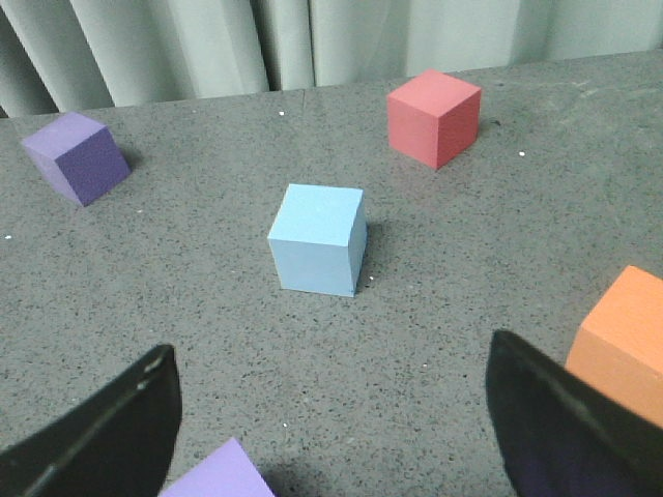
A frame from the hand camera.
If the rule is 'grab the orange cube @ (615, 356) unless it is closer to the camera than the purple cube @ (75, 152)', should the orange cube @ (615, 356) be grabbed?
no

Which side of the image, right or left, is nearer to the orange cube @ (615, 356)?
right

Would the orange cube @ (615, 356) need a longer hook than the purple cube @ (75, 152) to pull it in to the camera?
no

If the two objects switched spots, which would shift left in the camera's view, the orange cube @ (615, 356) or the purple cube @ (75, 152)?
the orange cube

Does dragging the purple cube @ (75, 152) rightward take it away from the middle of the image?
no

